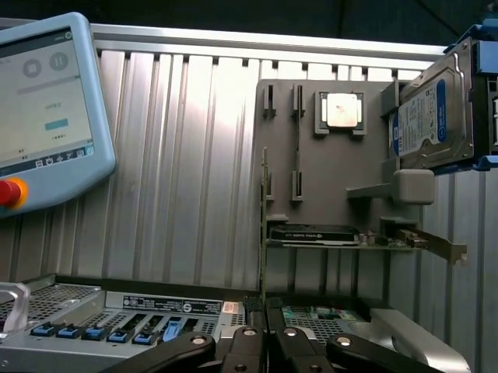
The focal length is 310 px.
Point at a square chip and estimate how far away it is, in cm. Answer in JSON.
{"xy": [341, 112], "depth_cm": 38.0}
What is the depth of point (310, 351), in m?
0.095
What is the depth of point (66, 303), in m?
0.317
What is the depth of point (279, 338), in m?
0.105
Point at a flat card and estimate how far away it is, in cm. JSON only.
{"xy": [311, 233], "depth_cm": 31.1}
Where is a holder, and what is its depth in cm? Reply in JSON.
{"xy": [334, 176], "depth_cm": 38.7}
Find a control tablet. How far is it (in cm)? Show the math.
Location: (47, 101)
Edge pixels: (26, 24), (60, 202)
Apparent span = √((60 − 26)² + (202 − 24)²) = 181 px
True span ≈ 22.7 cm
Distance = focal length × true span / apparent span = 310 × 22.7 / 181 = 38.9 cm
